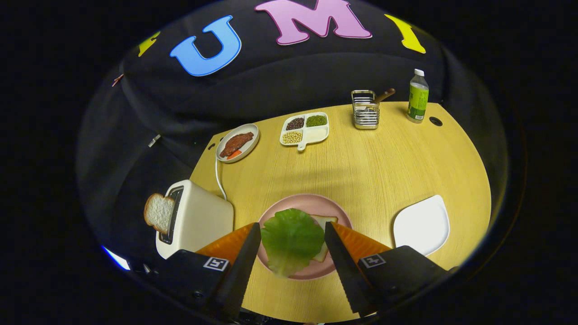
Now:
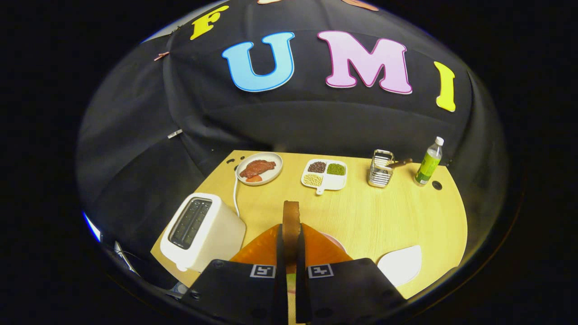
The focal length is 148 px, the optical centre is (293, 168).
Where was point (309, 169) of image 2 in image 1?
[287, 127]
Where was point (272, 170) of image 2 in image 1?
[250, 141]
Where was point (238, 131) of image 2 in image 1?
[211, 116]
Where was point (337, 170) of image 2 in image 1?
[317, 121]
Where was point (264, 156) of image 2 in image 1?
[241, 130]
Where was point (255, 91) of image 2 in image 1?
[211, 73]
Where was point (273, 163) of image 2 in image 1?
[250, 133]
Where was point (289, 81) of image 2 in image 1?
[240, 53]
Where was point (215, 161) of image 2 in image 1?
[199, 152]
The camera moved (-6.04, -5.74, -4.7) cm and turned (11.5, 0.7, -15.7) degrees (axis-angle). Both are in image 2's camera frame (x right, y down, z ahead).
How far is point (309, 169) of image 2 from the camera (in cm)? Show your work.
Match in image 1: (287, 127)
Lens distortion: too large to triangulate
Depth ≈ 57.4 cm
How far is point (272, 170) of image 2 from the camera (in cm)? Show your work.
Match in image 1: (250, 141)
Lens distortion: small
With the camera's turn undone = (250, 141) rotated by (-11.5, -0.7, 15.7) degrees = (254, 160)
Disparity in x = 254 − 272 = -18 px
Pixels from centre = 254 − 293 = -39 px
Depth = (focal length × move right − pixels from centre × move ahead) / disparity = (148 × (-6.04) − (-39) × (-4.7)) / (-18) = (-893.92 − 183.3) / (-18) = -1077.22 / (-18) = 59.8 cm
